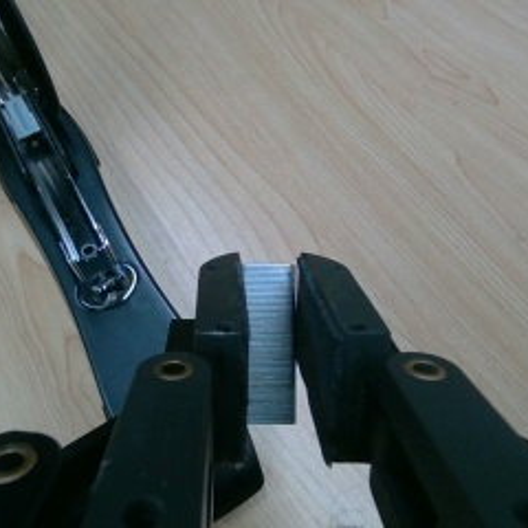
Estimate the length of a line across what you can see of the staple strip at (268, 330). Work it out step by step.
Real size ≈ 3.3 cm
Opposite edges: (268, 265), (268, 423)
Apparent size = 423 - 265 = 158 px
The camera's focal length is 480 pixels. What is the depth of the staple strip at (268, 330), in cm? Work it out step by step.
Distance from the camera = focal length * real size / apparent size = 480 * 3.3 / 158 = 10.0 cm
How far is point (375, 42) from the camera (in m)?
0.32
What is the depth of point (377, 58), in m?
0.31
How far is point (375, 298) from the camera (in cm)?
23.1
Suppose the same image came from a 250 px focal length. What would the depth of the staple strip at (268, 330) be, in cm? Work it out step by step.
Distance from the camera = focal length * real size / apparent size = 250 * 3.3 / 158 = 5.2 cm
